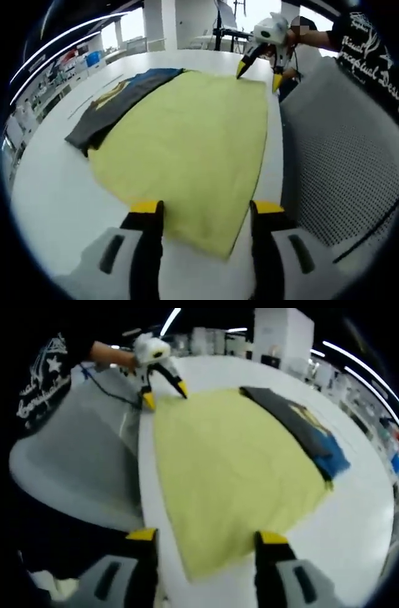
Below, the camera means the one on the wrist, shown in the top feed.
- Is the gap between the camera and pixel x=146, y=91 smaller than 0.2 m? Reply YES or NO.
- NO
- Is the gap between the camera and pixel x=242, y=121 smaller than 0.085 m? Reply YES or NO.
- NO
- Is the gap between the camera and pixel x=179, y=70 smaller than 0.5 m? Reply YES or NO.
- YES
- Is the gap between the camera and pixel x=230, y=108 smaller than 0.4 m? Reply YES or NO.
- YES
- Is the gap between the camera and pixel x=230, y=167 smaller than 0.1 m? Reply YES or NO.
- NO
